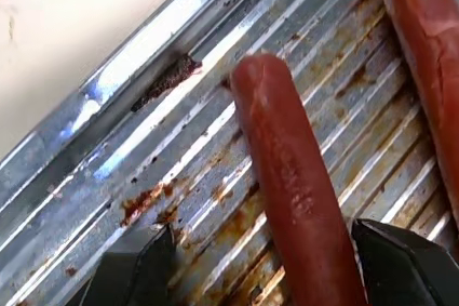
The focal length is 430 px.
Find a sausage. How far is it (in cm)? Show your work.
Location: (306, 255)
Endpoints: (283, 265), (354, 248)
Size in the image = sqrt((354 - 283)**2 + (265 - 248)**2) = 73 px
Real size ~ 1.8 cm
Distance from the camera = focal length * real size / size in the image = 430 * 1.8 / 73 = 10.6 cm
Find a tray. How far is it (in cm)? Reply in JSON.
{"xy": [36, 212], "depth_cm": 10.4}
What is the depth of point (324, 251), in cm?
9.8
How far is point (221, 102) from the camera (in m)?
0.115
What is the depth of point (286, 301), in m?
0.107
